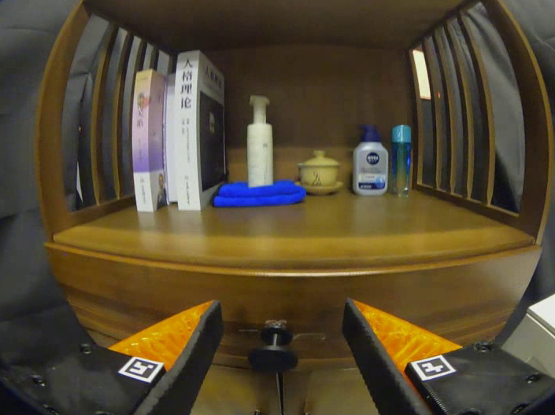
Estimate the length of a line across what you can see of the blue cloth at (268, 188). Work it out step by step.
Actual span: about 11.9 cm
Edge pixels: (219, 190), (300, 187)
Span in pixels = sqrt((300 - 219)^2 + (190 - 187)^2) = 81 px
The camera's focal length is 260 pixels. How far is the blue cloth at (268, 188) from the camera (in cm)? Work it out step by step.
Depth = focal length * actual span / span in pixels = 260 * 11.9 / 81 = 38.2 cm
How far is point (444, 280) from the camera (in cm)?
16.7
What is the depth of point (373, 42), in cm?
42.1
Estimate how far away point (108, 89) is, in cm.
28.5
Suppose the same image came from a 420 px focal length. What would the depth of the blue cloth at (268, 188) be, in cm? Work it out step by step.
Depth = focal length * actual span / span in pixels = 420 * 11.9 / 81 = 61.7 cm
